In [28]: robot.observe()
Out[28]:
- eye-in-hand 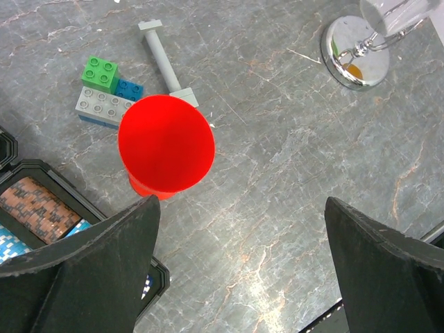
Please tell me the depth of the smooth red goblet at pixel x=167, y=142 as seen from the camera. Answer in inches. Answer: 12.6
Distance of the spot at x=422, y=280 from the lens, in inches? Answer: 2.5
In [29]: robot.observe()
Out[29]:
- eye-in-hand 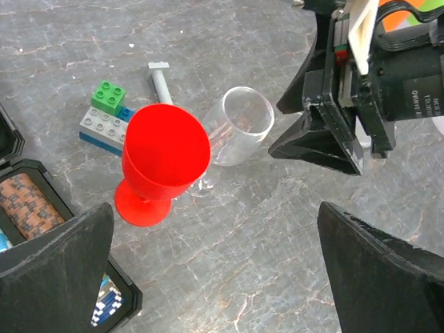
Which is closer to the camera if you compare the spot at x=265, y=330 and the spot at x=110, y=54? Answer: spot at x=265, y=330
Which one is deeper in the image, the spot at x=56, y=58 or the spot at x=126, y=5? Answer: spot at x=126, y=5
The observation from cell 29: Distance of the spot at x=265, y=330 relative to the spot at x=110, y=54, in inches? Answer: 18.0
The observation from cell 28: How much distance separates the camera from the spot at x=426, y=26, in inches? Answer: 24.7
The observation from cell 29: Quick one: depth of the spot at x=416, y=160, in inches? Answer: 27.2
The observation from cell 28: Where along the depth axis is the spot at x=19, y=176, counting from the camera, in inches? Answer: 12.9
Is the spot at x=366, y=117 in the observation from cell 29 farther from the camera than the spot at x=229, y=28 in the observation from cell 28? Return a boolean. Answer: false
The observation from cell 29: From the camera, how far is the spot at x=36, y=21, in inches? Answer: 20.0
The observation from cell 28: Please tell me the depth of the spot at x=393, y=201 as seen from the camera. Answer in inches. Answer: 20.4
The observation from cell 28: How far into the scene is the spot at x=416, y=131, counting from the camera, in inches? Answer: 22.2
